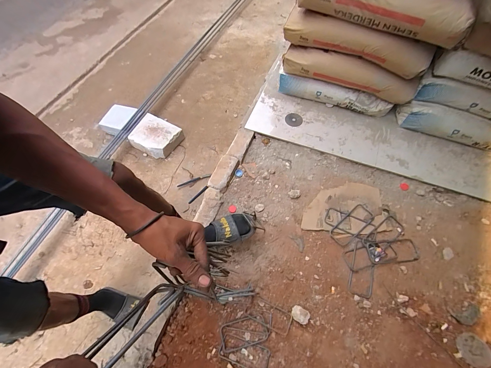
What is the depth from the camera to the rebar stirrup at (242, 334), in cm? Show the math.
Opposite edges: (220, 337), (271, 321)
True span across the line of sight ≈ 16.8 cm
Apparent span = √((271 − 220)² + (337 − 321)²) = 53 px
Focal length ≈ 240 px
Distance = focal length × true span ÷ apparent span = 240 × 16.8 ÷ 53 = 76.1 cm
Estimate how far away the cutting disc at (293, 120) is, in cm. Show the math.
Opposite edges: (284, 120), (303, 120)
True span across the line of sight ≈ 8.7 cm
Apparent span = 303 − 284 = 19 px
Distance = focal length × true span ÷ apparent span = 240 × 8.7 ÷ 19 = 109.9 cm
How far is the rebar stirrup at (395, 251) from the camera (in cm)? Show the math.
Opposite edges: (367, 254), (417, 249)
True span across the line of sight ≈ 18.6 cm
Apparent span = √((417 − 367)² + (254 − 249)²) = 50 px
Distance = focal length × true span ÷ apparent span = 240 × 18.6 ÷ 50 = 89.3 cm
